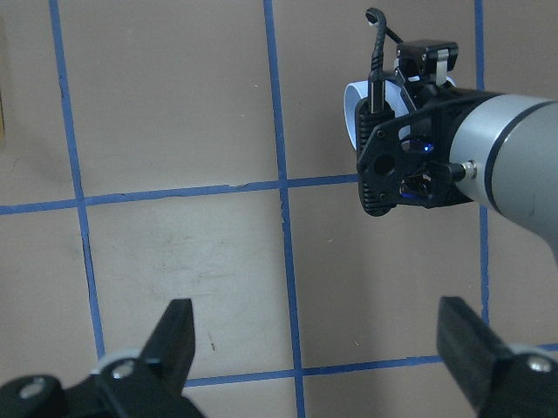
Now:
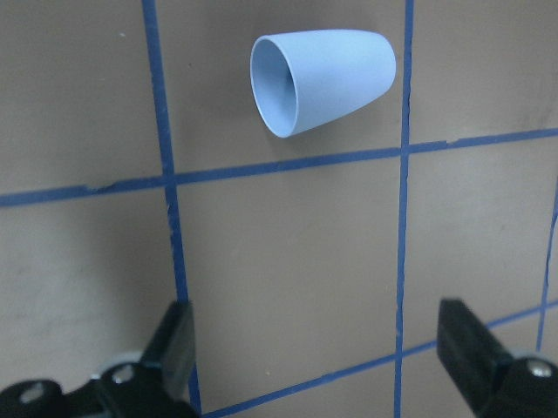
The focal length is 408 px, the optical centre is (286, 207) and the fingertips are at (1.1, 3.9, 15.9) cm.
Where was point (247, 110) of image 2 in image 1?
[341, 135]
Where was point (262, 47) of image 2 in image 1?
[349, 91]
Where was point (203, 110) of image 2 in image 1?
[309, 135]
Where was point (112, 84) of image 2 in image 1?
[247, 118]
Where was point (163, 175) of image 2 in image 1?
[279, 180]
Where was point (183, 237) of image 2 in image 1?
[291, 225]
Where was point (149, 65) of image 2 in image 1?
[272, 105]
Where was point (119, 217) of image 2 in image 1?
[248, 208]
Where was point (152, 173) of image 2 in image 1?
[271, 178]
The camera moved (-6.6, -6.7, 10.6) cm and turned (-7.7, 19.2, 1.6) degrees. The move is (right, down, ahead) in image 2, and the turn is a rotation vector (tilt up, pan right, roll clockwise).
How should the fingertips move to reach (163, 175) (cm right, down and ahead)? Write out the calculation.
In image 1: (279, 180)
Lens distortion: small
With the camera's turn undone = (279, 180) rotated by (7.7, -19.2, -1.6) degrees = (133, 122)
Parallax in y = 122 - 175 = -53 px
Pixels from centre = 122 - 207 = -85 px
Depth = (focal length * move down - pixels from centre * move ahead) / parallax = (408 * (-6.7) - (-85) * 10.6) / (-53) = (-2733.6 - (-901)) / (-53) = -1832.6 / (-53) = 34.6 cm
Right of the camera = (x - centre x) * depth / focal length = (163 - 286) * 34.6 / 408 = -10.4 cm
Down from the camera = (y - centre y) * depth / focal length = (175 - 207) * 34.6 / 408 = -2.7 cm
From the fingertips = (right, down, depth) - fingertips = (-10.4, -2.7, 34.6) - (1.1, 3.9, 15.9) = (-11.5, -6.6, 18.7) cm
Between the fingers? no
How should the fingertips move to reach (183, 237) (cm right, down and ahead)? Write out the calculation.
In image 1: (291, 225)
Lens distortion: small
With the camera's turn undone = (291, 225) rotated by (7.7, -19.2, -1.6) degrees = (149, 171)
Parallax in y = 171 - 237 = -66 px
Pixels from centre = 171 - 207 = -36 px
Depth = (focal length * move down - pixels from centre * move ahead) / parallax = (408 * (-6.7) - (-36) * 10.6) / (-66) = (-2733.6 - (-381.6)) / (-66) = -2352 / (-66) = 35.6 cm
Right of the camera = (x - centre x) * depth / focal length = (183 - 286) * 35.6 / 408 = -9.0 cm
Down from the camera = (y - centre y) * depth / focal length = (237 - 207) * 35.6 / 408 = 2.6 cm
From the fingertips = (right, down, depth) - fingertips = (-9.0, 2.6, 35.6) - (1.1, 3.9, 15.9) = (-10.1, -1.3, 19.7) cm
Between the fingers? no
